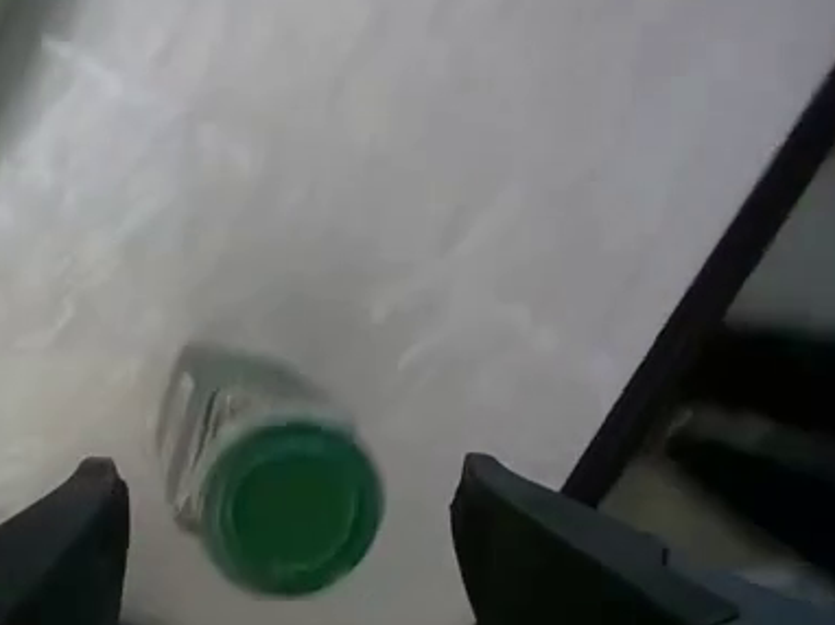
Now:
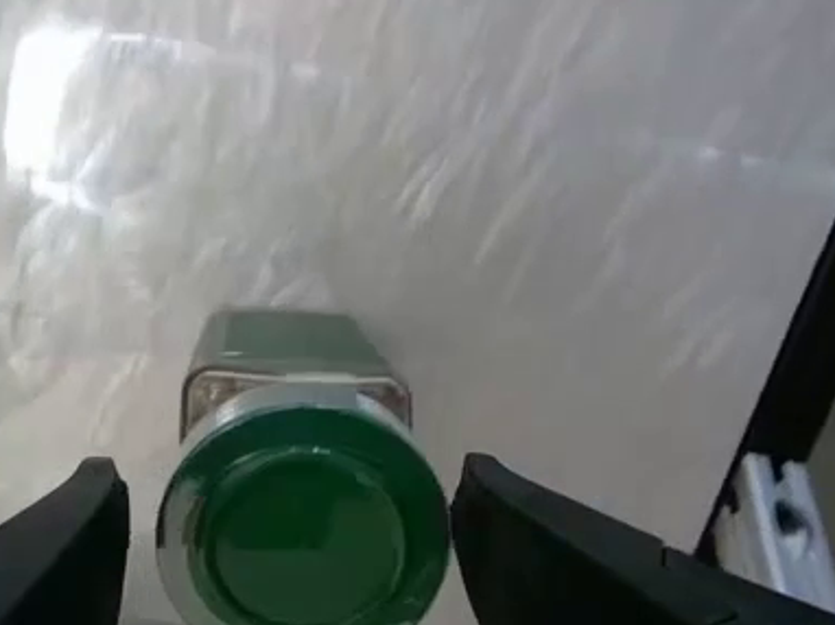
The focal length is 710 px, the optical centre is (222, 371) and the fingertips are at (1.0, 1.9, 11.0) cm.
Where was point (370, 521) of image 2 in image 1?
[337, 501]
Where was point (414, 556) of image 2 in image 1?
[359, 524]
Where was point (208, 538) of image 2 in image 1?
[233, 503]
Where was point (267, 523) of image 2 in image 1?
[272, 496]
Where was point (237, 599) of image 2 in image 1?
[246, 540]
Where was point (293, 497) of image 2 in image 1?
[289, 480]
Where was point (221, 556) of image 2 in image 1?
[239, 514]
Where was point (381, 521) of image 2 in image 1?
[344, 501]
